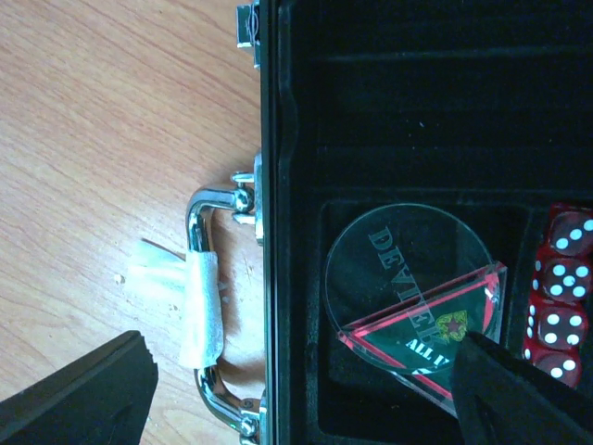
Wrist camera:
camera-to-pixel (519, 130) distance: 13cm
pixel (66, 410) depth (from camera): 6cm
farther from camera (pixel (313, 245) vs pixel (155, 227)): pixel (155, 227)
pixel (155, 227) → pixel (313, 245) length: 8cm
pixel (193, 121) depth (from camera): 16cm
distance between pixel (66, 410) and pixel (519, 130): 15cm
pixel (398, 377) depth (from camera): 14cm
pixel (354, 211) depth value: 14cm
